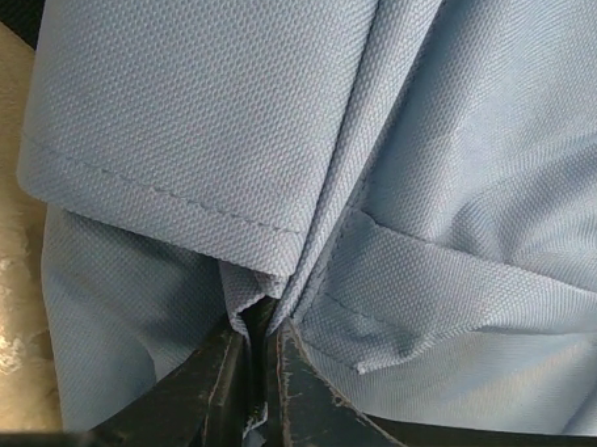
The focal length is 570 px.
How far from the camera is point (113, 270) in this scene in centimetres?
13.4

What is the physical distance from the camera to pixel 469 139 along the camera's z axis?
0.14 metres

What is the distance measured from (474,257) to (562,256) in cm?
3.6

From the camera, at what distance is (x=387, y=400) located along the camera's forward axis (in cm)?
21.5

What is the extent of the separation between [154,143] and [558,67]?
107mm

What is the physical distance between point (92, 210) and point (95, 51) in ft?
0.10

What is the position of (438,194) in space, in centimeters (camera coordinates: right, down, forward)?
(3.5, -0.7, 14.2)

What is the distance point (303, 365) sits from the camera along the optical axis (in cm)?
10.6

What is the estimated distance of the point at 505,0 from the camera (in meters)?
0.13

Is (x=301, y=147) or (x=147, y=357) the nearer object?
(x=301, y=147)

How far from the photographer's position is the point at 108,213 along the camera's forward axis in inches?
4.51

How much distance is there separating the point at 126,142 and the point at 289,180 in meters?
0.03

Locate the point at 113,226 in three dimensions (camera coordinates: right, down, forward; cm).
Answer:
(-4.2, 0.1, 12.8)

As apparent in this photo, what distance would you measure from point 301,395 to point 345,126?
57 mm

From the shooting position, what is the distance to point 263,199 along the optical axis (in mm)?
115

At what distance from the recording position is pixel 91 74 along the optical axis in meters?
0.11

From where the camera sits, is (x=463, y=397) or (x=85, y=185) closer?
(x=85, y=185)

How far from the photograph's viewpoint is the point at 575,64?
0.495 feet

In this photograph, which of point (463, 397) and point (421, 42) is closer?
point (421, 42)

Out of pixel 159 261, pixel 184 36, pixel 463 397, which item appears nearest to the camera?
pixel 184 36

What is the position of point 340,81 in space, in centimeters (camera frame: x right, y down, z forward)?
(0.8, -2.8, 11.3)

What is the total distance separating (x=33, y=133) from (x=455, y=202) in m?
0.10

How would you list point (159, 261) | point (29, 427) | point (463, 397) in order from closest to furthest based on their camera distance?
point (159, 261) < point (29, 427) < point (463, 397)
